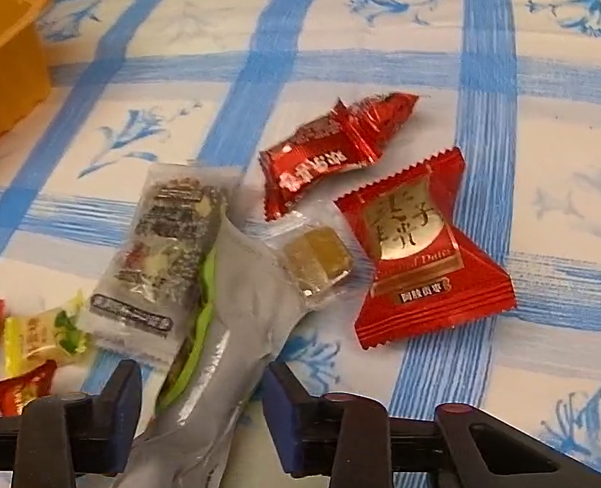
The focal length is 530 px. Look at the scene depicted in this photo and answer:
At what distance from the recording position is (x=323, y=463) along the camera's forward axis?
97mm

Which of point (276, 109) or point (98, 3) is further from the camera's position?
point (98, 3)

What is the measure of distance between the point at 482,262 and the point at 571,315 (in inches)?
1.80

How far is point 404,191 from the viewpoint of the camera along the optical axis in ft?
0.60

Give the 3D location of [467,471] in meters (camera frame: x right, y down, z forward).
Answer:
(0.026, 0.033, 0.072)

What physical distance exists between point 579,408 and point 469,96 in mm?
146

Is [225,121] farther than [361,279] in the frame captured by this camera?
Yes

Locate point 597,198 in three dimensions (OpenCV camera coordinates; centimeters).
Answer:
(12.1, -1.8, 19.3)

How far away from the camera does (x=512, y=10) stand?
0.860 ft

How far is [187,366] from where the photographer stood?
0.528 ft

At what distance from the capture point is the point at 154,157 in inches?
10.31

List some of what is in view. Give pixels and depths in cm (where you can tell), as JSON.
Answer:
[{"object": "red twist candy", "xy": [326, 157], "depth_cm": 21.7}, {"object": "yellow candy", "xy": [43, 337], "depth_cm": 19.9}, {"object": "small clear-wrapped toffee", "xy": [315, 262]}, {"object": "red date candy", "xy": [425, 251], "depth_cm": 16.4}, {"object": "grey bar", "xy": [165, 251], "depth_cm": 19.9}]

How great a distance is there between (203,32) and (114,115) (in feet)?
0.26

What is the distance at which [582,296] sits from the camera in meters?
0.17

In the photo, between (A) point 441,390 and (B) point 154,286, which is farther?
(B) point 154,286

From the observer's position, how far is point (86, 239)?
0.791 ft

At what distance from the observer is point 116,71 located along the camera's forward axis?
31.4 centimetres

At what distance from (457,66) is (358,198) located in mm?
100
